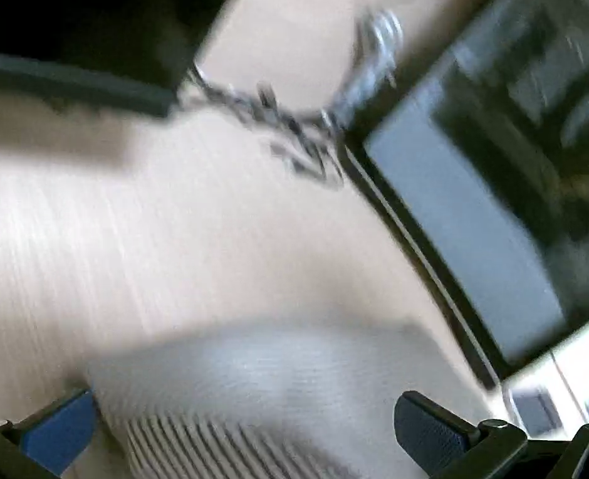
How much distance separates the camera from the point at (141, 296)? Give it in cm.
26.6 cm

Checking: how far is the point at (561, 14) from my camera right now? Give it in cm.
40.2 cm

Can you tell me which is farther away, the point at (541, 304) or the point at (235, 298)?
The point at (541, 304)

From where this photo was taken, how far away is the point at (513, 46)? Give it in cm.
45.4 cm

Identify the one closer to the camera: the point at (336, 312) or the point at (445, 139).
The point at (336, 312)

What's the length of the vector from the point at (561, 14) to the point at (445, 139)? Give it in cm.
20.9 cm

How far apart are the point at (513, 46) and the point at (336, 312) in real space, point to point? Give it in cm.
35.7 cm

